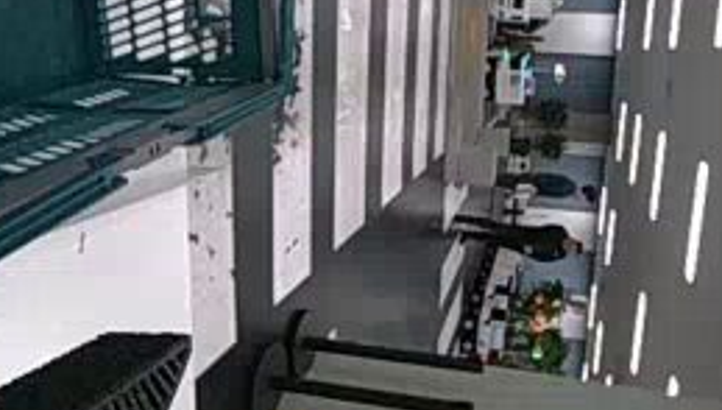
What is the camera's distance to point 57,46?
0.43 metres

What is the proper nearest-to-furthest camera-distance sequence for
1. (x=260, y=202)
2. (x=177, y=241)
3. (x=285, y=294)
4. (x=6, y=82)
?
(x=6, y=82) → (x=177, y=241) → (x=260, y=202) → (x=285, y=294)

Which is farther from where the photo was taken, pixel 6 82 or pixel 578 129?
pixel 578 129

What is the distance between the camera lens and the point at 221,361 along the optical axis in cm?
231.3

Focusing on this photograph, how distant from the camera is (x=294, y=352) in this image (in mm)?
2899

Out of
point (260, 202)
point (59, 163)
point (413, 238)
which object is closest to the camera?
point (59, 163)

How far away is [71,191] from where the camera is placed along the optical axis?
0.832 ft

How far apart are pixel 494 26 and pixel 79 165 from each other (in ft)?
31.81

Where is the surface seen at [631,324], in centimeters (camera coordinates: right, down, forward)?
(412.7, 183.1, 898.6)

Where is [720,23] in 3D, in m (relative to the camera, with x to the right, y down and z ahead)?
(3.508, -1.764, 5.461)

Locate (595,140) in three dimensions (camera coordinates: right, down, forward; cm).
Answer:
(541.2, -147.6, 1343.8)

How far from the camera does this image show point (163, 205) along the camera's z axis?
1.897 feet

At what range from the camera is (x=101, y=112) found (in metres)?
0.37

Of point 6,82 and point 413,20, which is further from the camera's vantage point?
point 413,20

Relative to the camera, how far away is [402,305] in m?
5.21

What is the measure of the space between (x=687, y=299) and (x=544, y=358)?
15.178 ft

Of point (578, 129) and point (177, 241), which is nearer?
point (177, 241)

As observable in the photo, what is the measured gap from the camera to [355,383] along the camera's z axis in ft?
10.27

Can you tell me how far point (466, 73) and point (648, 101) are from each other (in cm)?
400.2

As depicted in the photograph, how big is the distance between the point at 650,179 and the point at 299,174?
7329 mm

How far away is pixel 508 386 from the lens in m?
3.01

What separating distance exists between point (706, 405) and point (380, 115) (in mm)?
2434

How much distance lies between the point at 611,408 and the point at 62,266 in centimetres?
286.7
